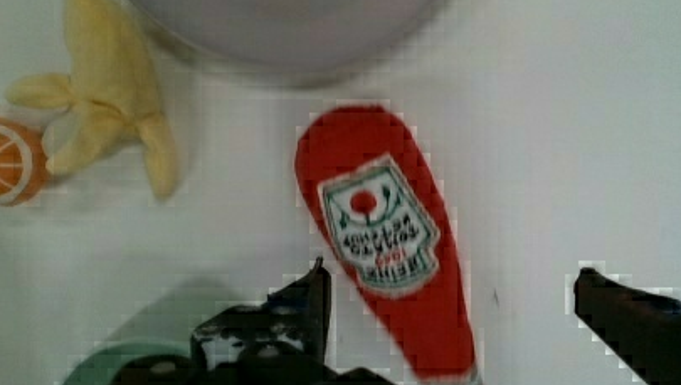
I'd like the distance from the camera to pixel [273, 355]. 0.100 metres
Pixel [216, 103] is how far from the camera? 0.315 metres
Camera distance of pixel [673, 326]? 0.119 metres
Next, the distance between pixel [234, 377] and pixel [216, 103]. 0.239 metres
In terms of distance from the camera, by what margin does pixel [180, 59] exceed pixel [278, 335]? 0.207 metres
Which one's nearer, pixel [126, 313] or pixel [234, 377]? pixel [234, 377]
